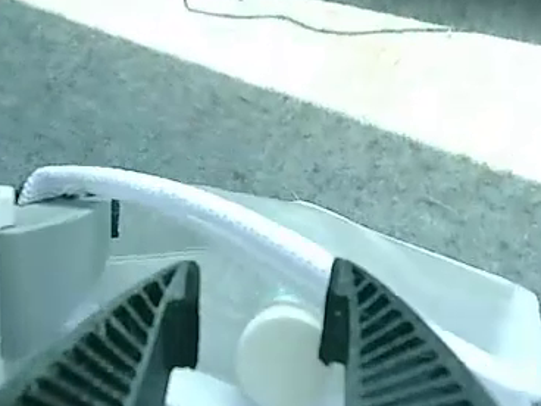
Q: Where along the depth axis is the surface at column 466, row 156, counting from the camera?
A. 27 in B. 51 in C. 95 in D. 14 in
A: D
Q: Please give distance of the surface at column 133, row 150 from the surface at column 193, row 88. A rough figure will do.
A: 2 in.
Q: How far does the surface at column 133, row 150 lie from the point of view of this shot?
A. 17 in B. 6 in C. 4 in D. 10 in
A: A
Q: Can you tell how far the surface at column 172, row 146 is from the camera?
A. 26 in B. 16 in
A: B
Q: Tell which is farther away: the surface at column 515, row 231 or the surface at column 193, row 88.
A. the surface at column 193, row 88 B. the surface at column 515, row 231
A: A
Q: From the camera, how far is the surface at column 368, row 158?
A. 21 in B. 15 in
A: B
